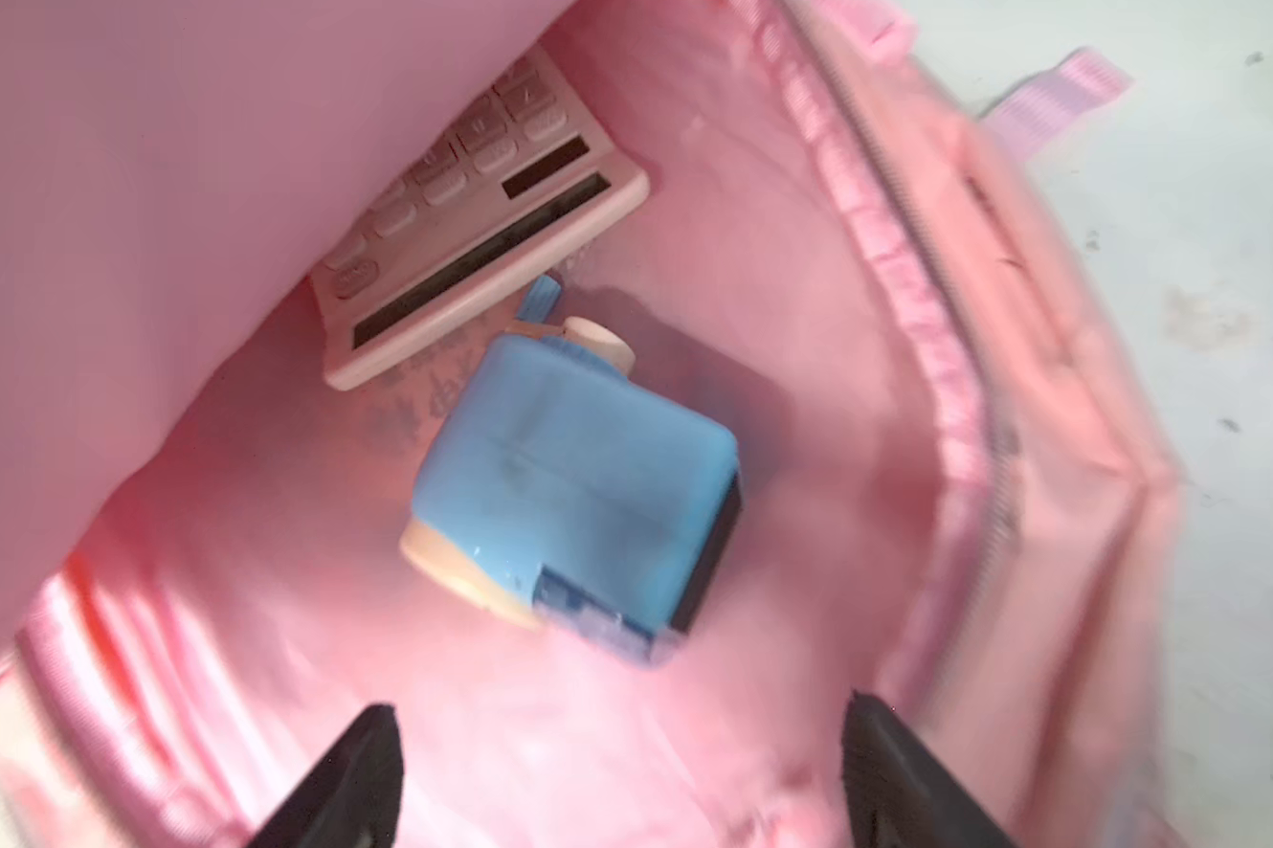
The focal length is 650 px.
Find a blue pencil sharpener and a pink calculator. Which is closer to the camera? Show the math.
Blue pencil sharpener: at (574, 488), depth ≈ 16.5 cm
Pink calculator: at (502, 211), depth ≈ 21.9 cm
Comparison: 16.5 < 21.9
Closer to the camera: blue pencil sharpener
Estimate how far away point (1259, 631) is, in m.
0.212
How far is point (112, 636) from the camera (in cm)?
18.2
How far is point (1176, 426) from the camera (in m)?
0.237
